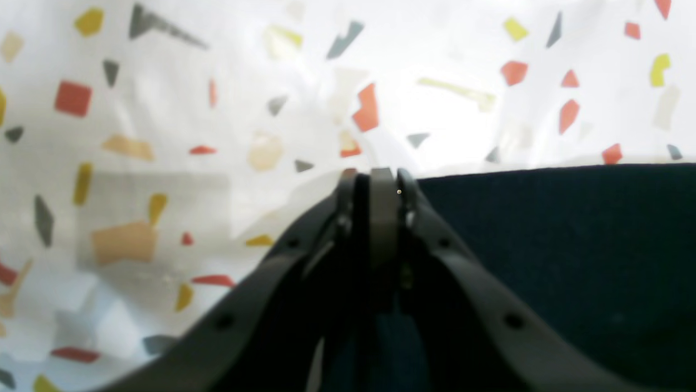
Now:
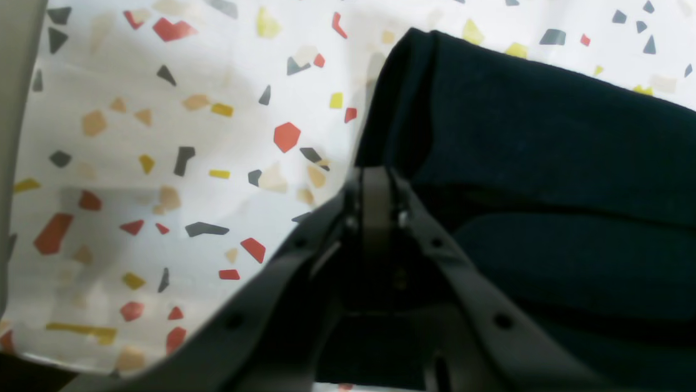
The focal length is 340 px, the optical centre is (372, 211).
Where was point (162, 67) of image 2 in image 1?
out of view
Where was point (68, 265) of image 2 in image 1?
out of view
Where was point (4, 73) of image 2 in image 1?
out of view
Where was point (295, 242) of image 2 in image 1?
on the gripper
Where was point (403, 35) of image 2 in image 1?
out of view
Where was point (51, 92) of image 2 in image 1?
out of view
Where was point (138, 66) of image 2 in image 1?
out of view
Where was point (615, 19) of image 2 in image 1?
hidden
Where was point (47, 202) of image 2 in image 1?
out of view
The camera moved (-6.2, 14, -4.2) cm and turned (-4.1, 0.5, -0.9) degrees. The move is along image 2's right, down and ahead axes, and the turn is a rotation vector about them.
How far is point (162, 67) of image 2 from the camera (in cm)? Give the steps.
Same point in image 1: out of view, so can't triangulate
Estimated depth ~ 14.9 cm
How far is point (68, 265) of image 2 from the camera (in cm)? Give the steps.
Same point in image 1: out of view, so can't triangulate
Estimated depth ~ 15.5 cm
